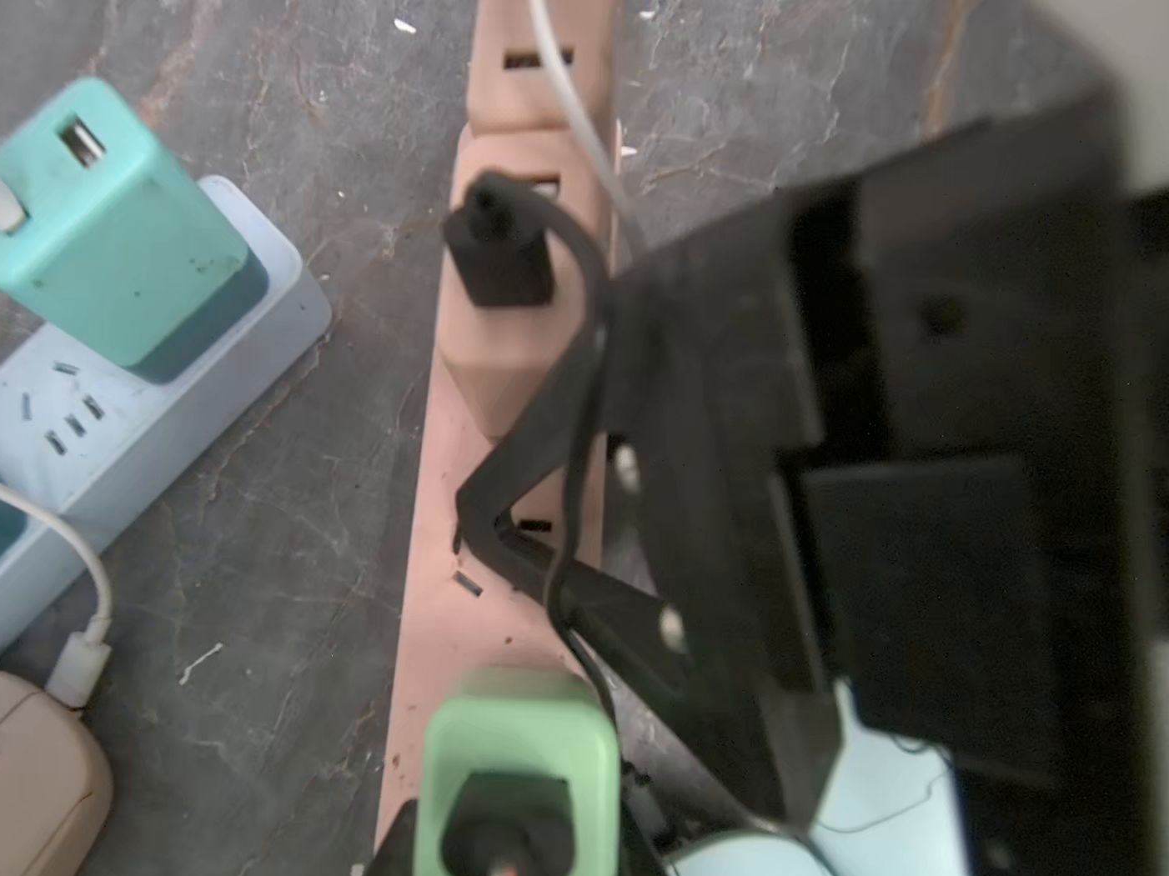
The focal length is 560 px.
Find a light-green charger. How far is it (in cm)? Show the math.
Location: (128, 262)
Endpoints: (31, 310), (186, 172)
Apparent size = √((186 − 31)² + (310 − 172)²) = 208 px
Real size ≈ 3.9 cm
Distance from the camera = focal length × real size / apparent size = 560 × 3.9 / 208 = 10.5 cm
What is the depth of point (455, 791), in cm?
7.3
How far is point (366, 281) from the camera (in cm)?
17.9
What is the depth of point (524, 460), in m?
0.09
